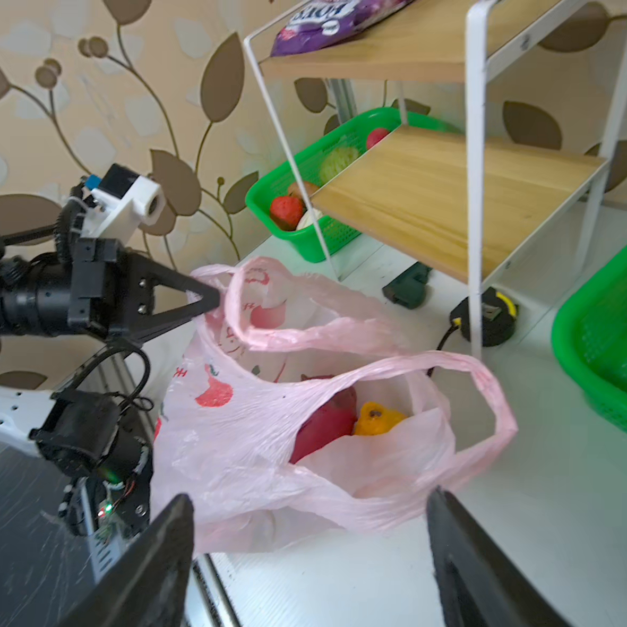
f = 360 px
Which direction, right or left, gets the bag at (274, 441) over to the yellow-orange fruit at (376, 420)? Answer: right
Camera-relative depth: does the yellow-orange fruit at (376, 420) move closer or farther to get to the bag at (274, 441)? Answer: closer
